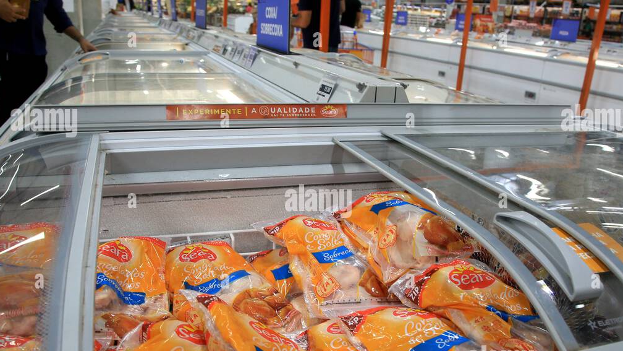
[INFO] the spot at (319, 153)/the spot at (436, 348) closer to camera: the spot at (436, 348)
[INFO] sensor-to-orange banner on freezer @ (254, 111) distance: 1.252 m
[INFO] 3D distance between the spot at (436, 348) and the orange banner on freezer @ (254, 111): 0.654 m
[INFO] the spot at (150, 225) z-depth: 1.171 m
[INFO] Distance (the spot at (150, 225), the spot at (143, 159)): 0.130 m
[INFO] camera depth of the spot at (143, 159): 1.121 m
